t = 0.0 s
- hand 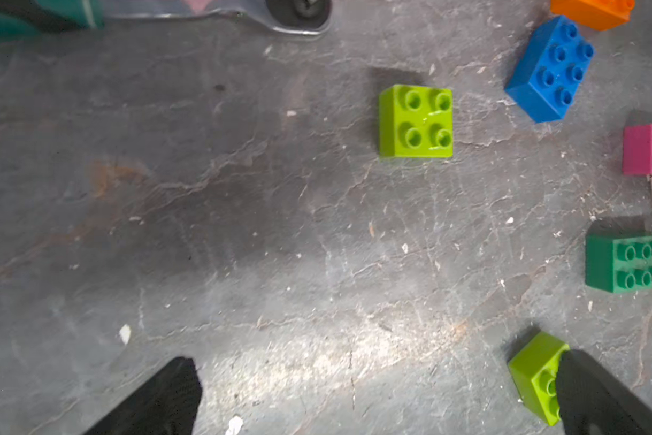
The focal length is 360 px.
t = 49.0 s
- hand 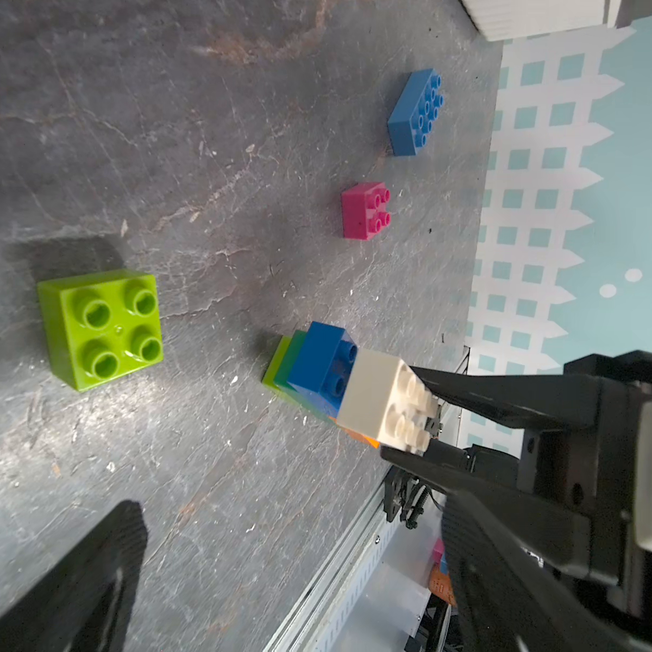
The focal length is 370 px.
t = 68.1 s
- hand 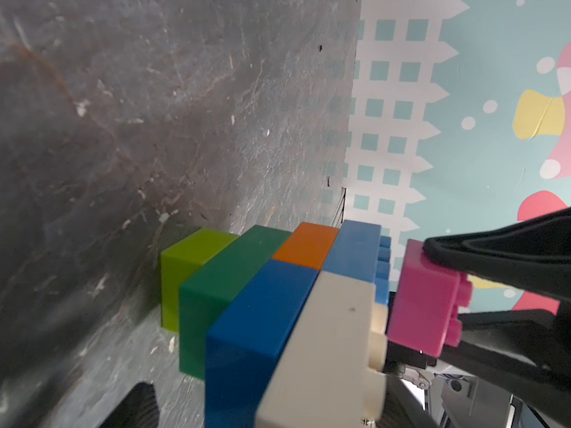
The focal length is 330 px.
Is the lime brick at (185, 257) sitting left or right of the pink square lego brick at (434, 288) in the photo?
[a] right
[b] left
b
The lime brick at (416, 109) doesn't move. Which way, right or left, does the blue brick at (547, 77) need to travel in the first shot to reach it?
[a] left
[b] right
a
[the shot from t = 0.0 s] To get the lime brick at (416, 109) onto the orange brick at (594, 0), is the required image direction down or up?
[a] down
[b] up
b
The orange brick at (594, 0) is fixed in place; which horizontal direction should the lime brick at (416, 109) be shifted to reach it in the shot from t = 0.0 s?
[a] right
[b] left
a
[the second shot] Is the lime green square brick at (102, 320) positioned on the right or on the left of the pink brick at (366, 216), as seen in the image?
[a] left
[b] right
a
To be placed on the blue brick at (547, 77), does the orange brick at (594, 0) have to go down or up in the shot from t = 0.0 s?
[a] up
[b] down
b
